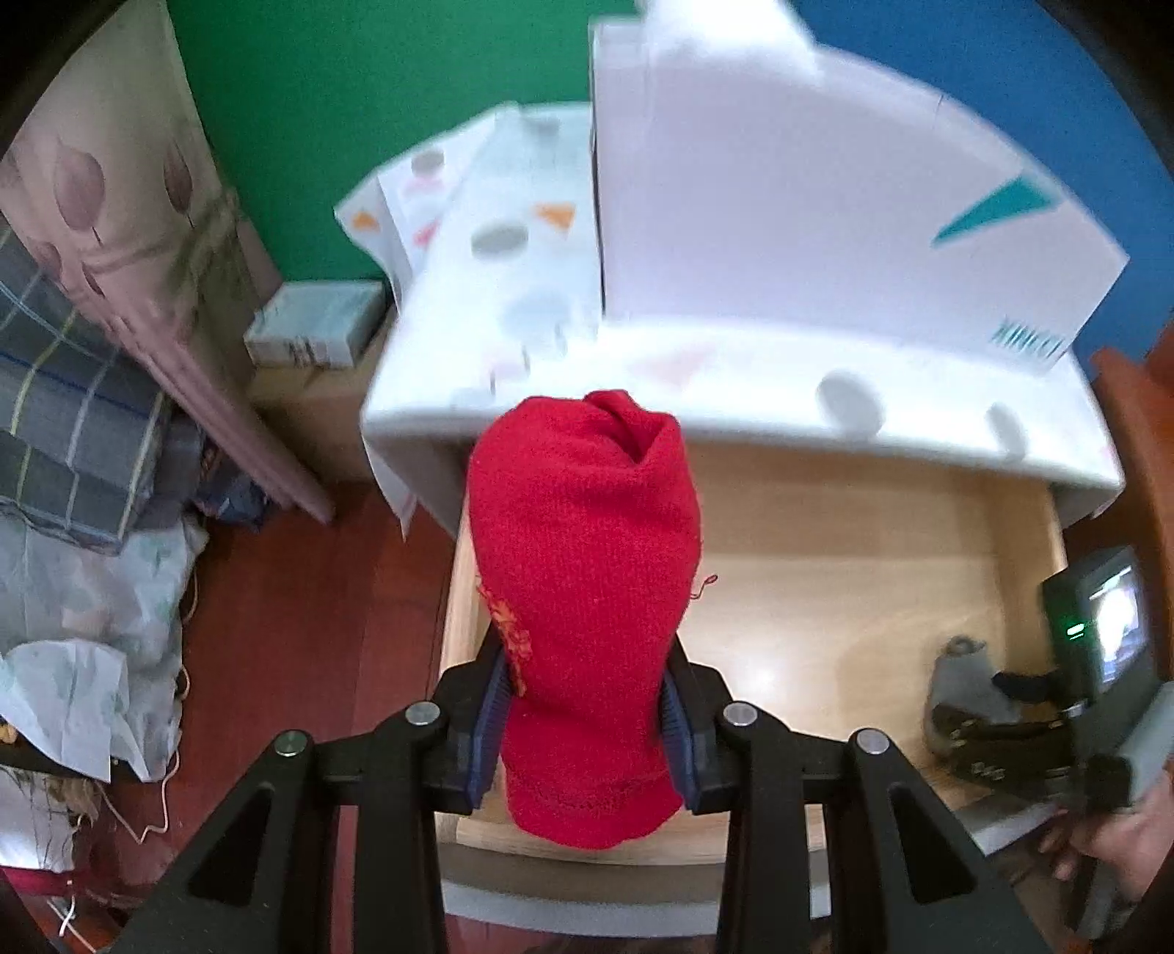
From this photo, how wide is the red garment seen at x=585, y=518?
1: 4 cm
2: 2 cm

1

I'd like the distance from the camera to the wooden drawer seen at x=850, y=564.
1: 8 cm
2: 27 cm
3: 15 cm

2

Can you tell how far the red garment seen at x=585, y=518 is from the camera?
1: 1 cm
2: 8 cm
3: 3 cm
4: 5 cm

2

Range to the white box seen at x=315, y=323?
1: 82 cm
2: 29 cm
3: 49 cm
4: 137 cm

3

